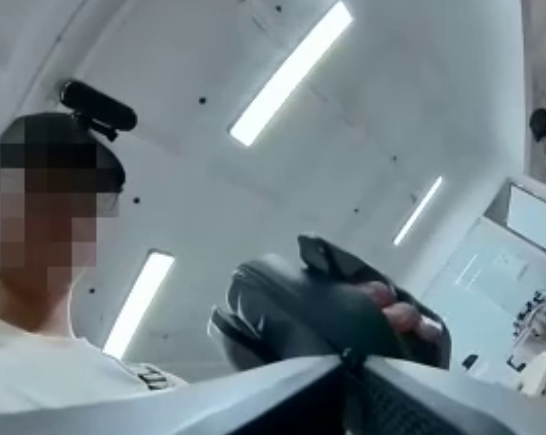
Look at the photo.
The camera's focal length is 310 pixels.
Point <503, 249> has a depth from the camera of 13 feet.
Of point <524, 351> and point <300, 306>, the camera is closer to point <300, 306>.
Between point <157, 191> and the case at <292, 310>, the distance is 10 feet.
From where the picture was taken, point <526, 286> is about 12 feet away.
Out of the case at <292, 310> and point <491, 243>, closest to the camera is the case at <292, 310>.
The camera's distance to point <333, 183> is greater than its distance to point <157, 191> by 4 feet.
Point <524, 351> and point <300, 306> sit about 15 feet from each other.
